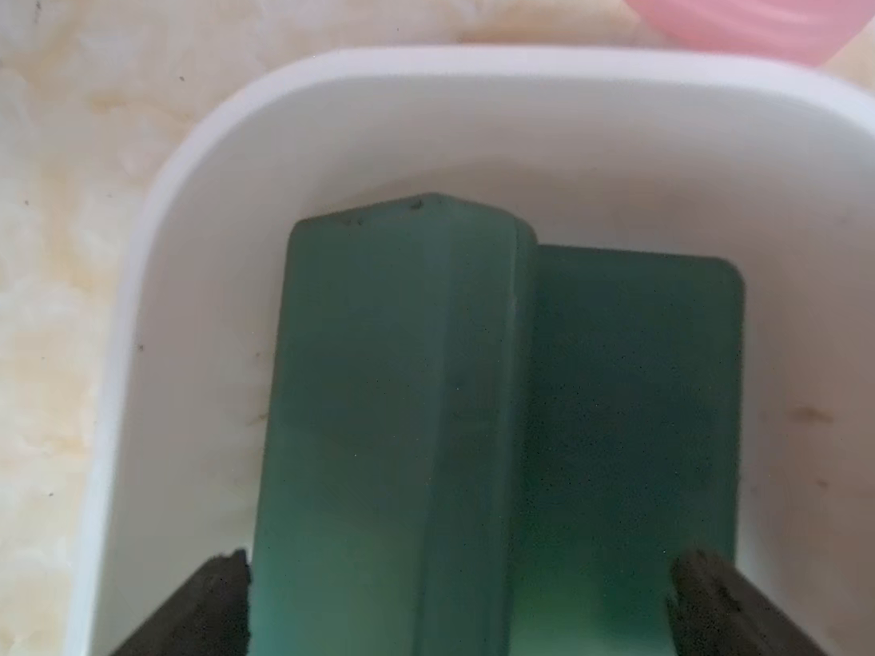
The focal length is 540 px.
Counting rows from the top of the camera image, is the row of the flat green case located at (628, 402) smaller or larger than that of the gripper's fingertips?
Smaller
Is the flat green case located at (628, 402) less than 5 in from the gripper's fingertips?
Yep
